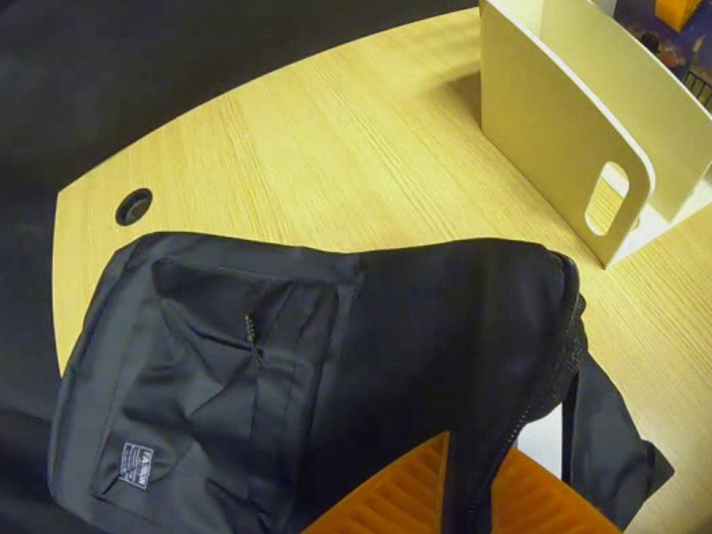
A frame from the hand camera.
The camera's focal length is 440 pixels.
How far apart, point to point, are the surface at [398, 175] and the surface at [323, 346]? about 7.9 inches
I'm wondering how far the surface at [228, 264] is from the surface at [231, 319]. about 2.1 inches
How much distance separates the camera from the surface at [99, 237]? about 18.8 inches
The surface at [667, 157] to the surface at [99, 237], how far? about 24.2 inches
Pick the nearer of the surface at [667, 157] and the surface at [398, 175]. the surface at [667, 157]
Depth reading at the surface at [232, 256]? about 13.8 inches
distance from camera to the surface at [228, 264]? about 13.7 inches
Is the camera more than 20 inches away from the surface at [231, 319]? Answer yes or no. no
